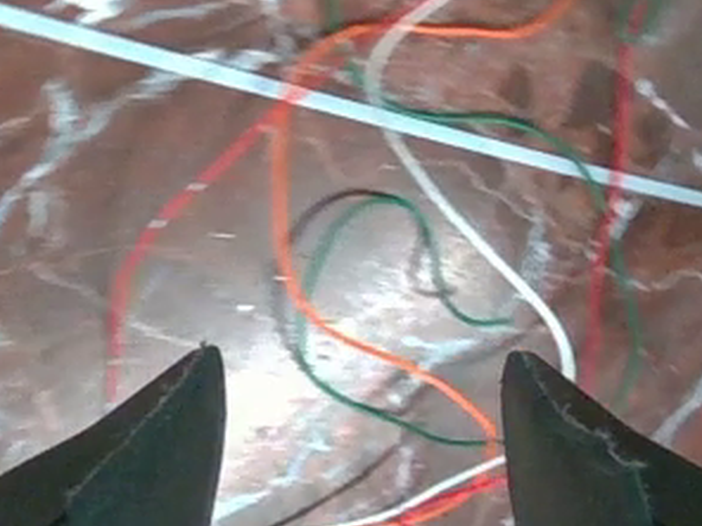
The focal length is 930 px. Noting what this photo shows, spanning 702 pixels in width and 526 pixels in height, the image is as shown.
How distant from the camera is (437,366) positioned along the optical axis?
319 mm

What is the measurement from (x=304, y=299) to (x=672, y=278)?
0.149m

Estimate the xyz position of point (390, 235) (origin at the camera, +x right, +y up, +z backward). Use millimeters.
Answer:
(13, 9, -299)

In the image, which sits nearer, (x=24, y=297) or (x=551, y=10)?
(x=24, y=297)

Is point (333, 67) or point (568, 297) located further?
point (568, 297)

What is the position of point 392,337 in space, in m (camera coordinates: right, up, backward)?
(0.014, -0.025, -0.309)

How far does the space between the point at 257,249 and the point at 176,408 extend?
169mm

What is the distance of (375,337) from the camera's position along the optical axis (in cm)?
30.7

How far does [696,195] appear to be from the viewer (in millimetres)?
347

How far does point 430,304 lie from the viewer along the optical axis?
0.312 m

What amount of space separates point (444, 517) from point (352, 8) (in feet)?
0.597

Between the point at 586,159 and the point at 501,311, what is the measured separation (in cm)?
6.1

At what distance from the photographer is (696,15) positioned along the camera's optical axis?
0.327m

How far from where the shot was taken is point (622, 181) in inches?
13.05

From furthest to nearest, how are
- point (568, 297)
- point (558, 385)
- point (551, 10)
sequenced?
point (568, 297) > point (551, 10) > point (558, 385)

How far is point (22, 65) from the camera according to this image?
24.4 cm

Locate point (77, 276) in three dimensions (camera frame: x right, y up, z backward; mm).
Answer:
(-77, -4, -263)

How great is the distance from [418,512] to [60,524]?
0.872 ft

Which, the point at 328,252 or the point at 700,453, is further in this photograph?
the point at 700,453

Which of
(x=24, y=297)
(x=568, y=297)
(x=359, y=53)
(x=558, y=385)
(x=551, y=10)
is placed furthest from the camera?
(x=568, y=297)

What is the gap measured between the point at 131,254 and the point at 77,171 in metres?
0.028

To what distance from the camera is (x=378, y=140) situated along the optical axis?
0.290m

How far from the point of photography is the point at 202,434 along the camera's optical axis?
12.8 cm
